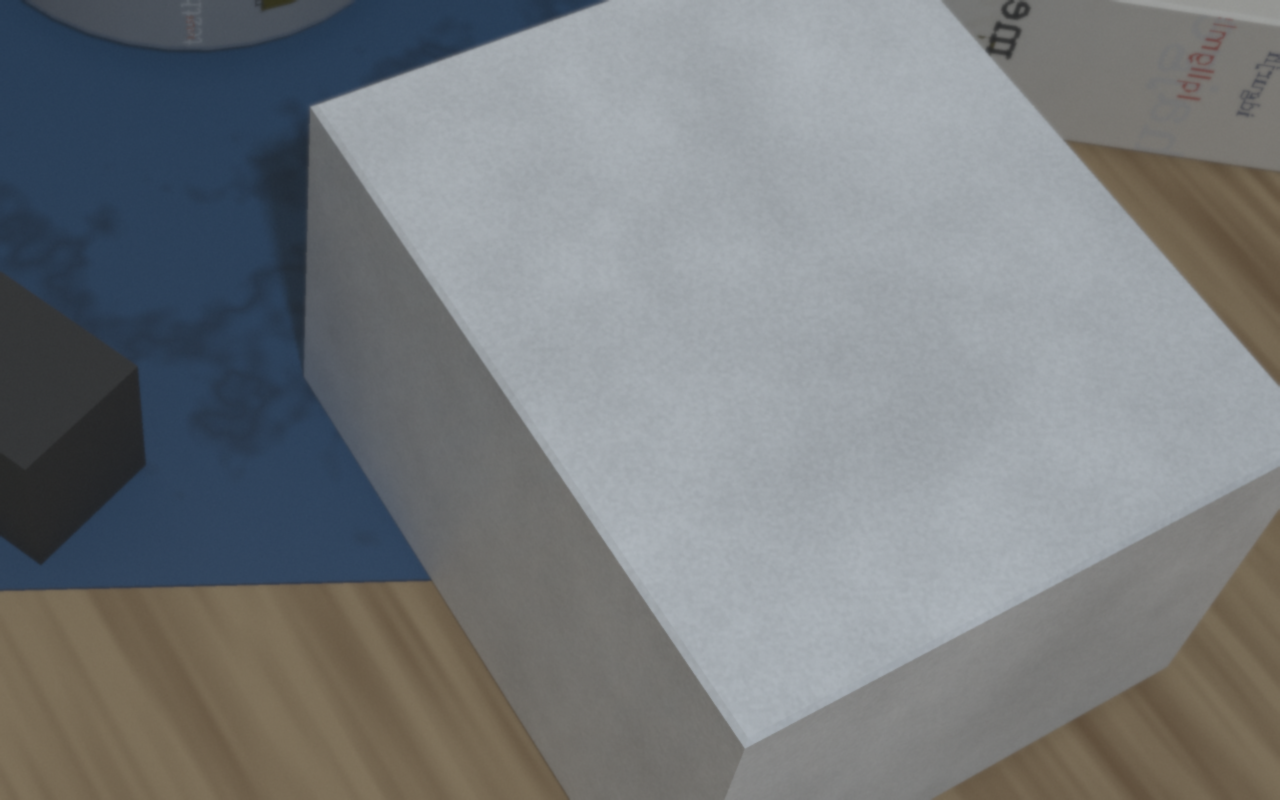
> Does the gap between the lens and the spot at x=796, y=229 exceed 0.18 m?
(A) No
(B) Yes
B
> Estimate the camera's range to the spot at x=592, y=47.
(A) 0.65 m
(B) 0.33 m
B
> camera to the spot at x=382, y=395 distance pls
(A) 0.98 m
(B) 0.34 m
(C) 0.48 m
(D) 0.69 m
B
> Between the spot at x=741, y=774 and the spot at x=104, y=781, how far is it?
(A) 0.07 m
(B) 0.11 m
B
> Taking the spot at x=847, y=608 as the reference, how far behind it is the spot at x=104, y=781 in depth?
(A) 0.10 m
(B) 0.02 m
(C) 0.05 m
(D) 0.20 m
C
> Is the gap between the camera and the spot at x=741, y=774 smaller than 0.39 m?
(A) Yes
(B) No
A
> Can you estimate how far the spot at x=382, y=395 is from the spot at x=796, y=229?
(A) 0.07 m
(B) 0.03 m
A
